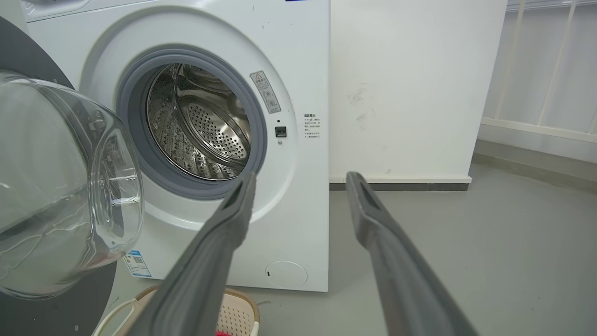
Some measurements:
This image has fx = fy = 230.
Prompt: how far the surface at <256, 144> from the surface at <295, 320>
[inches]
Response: Around 18.5 inches

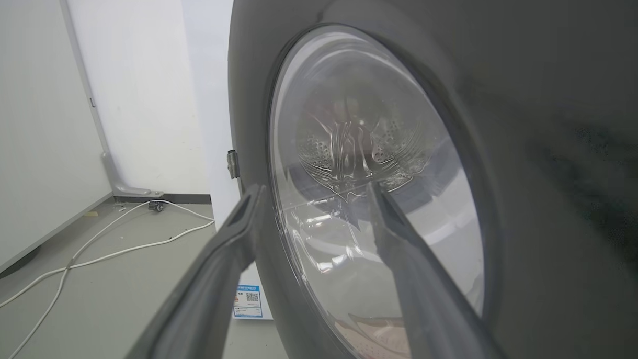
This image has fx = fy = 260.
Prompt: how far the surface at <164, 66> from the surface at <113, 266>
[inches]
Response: Around 27.9 inches

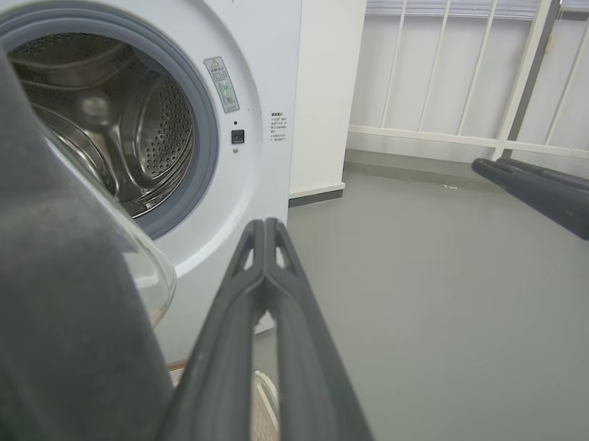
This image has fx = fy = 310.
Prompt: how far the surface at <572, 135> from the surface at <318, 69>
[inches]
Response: Around 47.8 inches

